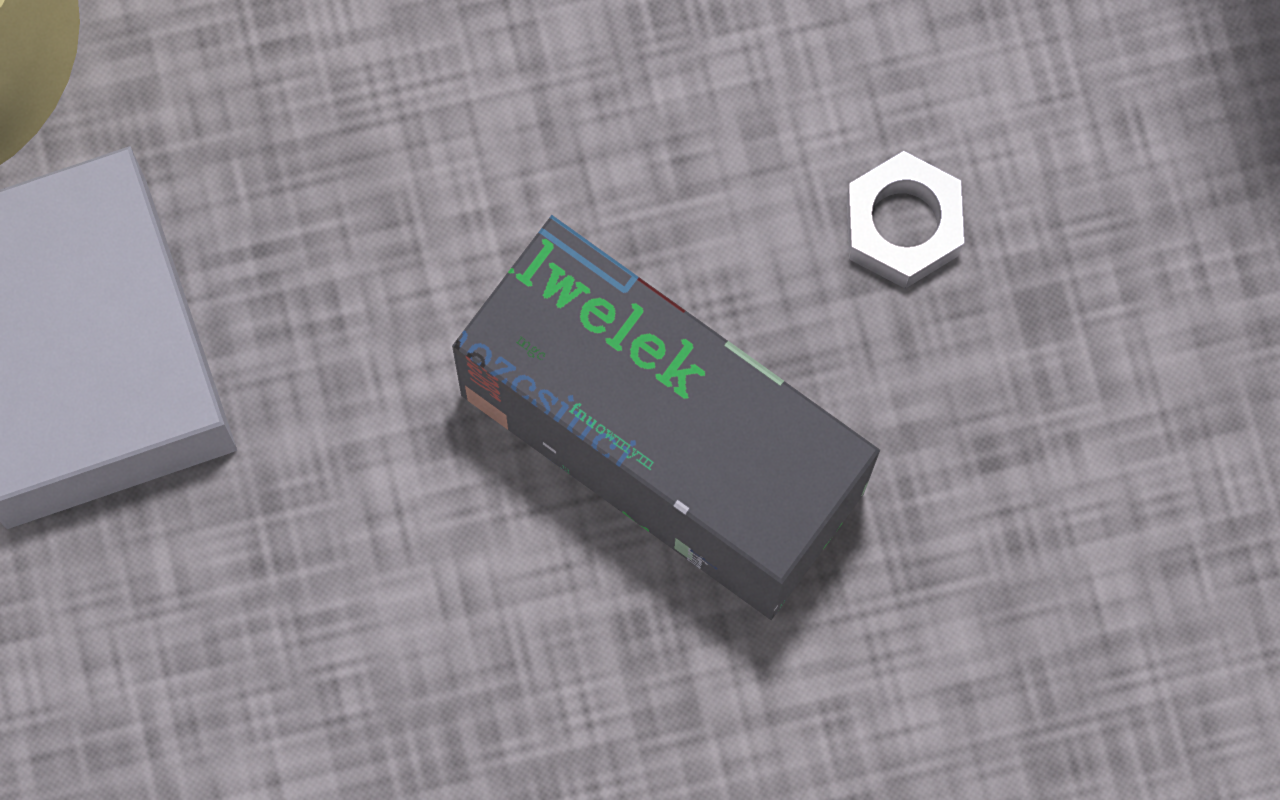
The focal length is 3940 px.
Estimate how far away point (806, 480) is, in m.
0.853
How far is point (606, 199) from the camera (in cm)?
92.4
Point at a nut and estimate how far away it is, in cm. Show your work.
Position in the image: (921, 186)
Edges: (848, 191), (960, 249)
Size in the image = sqrt((960 - 848)**2 + (249 - 191)**2) = 126 px
Real size ~ 2.9 cm
Depth = focal length * real size / size in the image = 3940 * 2.9 / 126 = 90.7 cm
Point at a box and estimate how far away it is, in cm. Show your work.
Position in the image: (662, 417)
Edges: (492, 293), (830, 538)
Size in the image = sqrt((830 - 492)**2 + (538 - 293)**2) = 417 px
Real size ~ 9.3 cm
Depth = focal length * real size / size in the image = 3940 * 9.3 / 417 = 87.9 cm
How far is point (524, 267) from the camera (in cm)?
86.1
